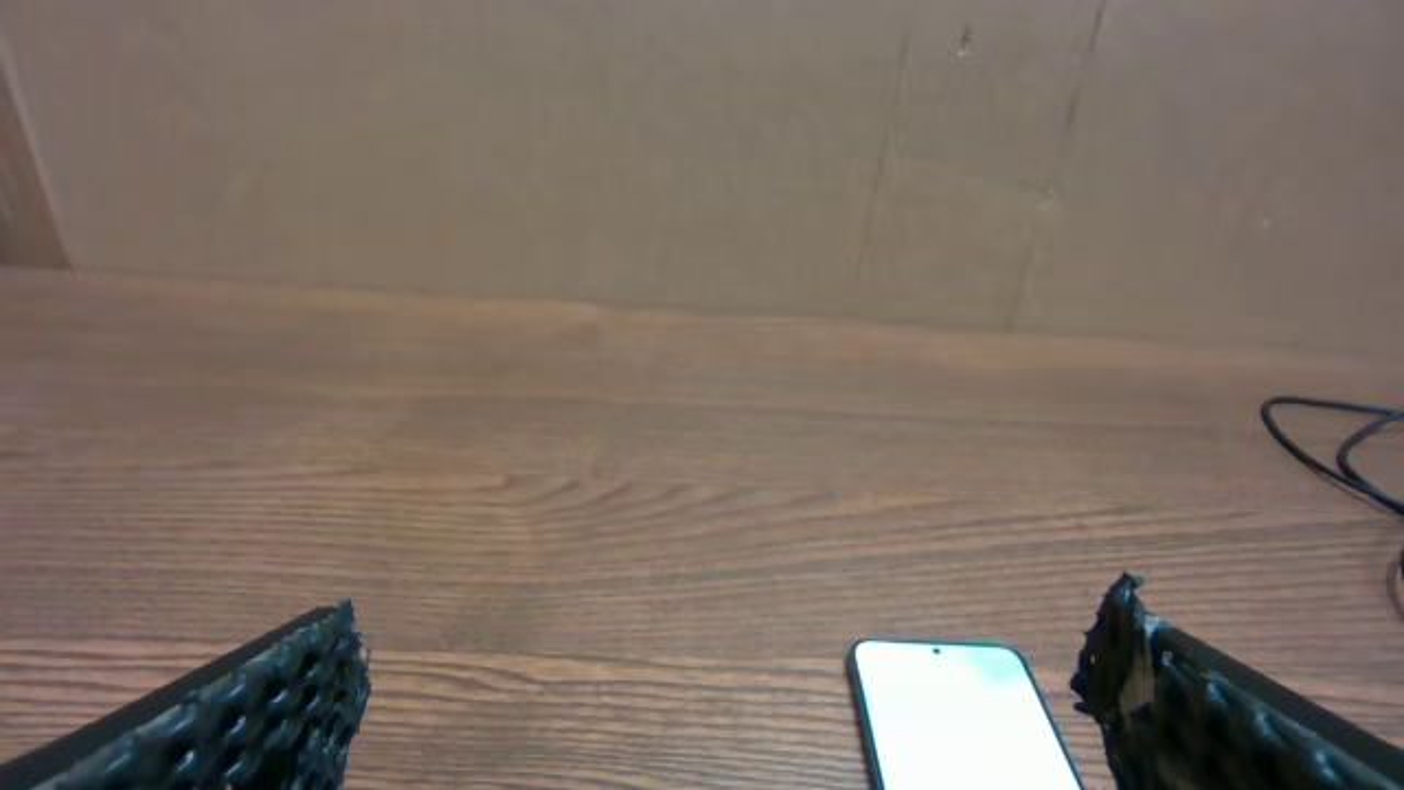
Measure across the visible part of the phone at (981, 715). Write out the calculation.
True span ≈ 7.7 cm
Edges: (861, 715), (1049, 715)
Span in the image = 1049 - 861 = 188 px
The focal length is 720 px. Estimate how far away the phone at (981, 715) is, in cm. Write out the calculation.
Distance = focal length × true span / span in the image = 720 × 7.7 / 188 = 29.5 cm
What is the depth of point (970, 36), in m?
0.53
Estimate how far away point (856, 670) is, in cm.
29.6
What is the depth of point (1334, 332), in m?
0.65
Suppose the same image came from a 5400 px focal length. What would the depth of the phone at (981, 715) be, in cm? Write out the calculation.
Distance = focal length × true span / span in the image = 5400 × 7.7 / 188 = 221.2 cm
